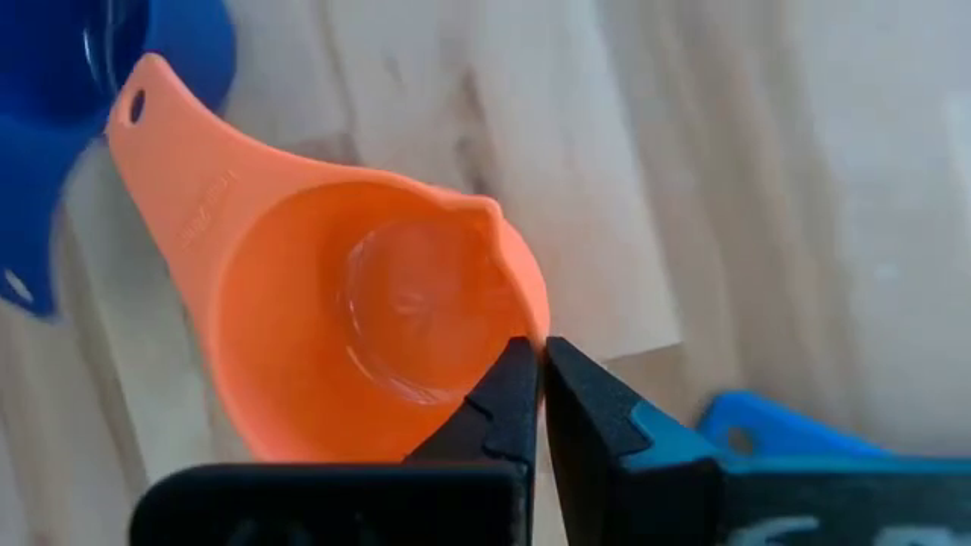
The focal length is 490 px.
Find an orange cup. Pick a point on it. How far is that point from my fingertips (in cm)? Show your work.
Where the fingertips would meet: at (541, 357), depth ≈ 10.9 cm
Orange cup: at (358, 279), depth ≈ 14.2 cm
Forward = object depth − fingertip depth = 14.2 − 10.9 = 3.3 cm
Right of the fingertips ≈ -5.0 cm
Down from the fingertips ≈ -1.7 cm
Straight-line distance = √(forward² + right² + down²) = √(3.3² + (-5.0)² + (-1.7)²) = 6.2 cm
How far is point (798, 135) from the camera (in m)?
0.155
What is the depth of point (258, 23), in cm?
18.4
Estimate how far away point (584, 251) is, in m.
0.170
